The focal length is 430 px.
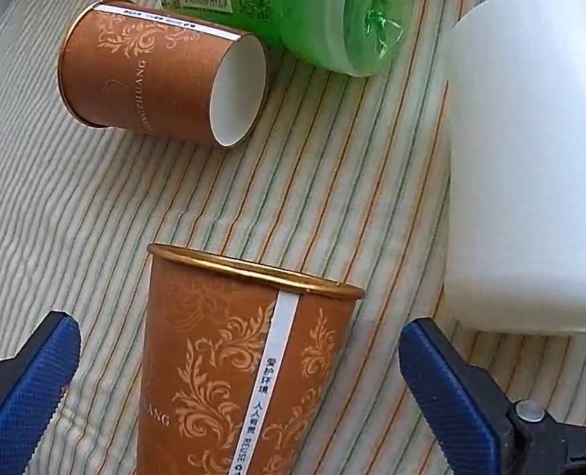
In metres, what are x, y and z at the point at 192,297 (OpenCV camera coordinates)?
(-0.026, 0.016, 0.111)

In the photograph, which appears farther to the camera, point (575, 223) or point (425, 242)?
point (425, 242)

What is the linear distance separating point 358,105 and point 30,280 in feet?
0.701

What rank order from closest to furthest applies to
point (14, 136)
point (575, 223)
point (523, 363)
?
point (575, 223)
point (523, 363)
point (14, 136)

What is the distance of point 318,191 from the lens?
0.605 feet

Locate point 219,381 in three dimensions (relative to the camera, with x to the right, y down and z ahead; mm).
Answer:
(-19, 39, 111)

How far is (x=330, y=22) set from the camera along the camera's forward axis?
144 millimetres

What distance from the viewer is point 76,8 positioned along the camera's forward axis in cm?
28.7

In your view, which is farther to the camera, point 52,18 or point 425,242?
point 52,18

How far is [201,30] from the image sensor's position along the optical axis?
0.160 m

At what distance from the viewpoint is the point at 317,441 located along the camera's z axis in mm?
157

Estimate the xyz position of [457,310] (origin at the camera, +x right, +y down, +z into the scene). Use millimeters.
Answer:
(48, 21, 118)

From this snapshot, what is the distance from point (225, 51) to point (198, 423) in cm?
13.3

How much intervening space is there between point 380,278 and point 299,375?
62 mm

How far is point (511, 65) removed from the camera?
0.338ft

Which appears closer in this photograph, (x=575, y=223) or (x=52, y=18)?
(x=575, y=223)

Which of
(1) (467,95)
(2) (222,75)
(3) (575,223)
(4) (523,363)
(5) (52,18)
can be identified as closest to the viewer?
(3) (575,223)

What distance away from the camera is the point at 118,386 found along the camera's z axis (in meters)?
0.189

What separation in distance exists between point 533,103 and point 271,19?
111mm

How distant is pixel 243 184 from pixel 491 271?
12.6 cm

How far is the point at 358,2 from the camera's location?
142 millimetres

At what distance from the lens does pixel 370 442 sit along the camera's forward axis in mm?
150
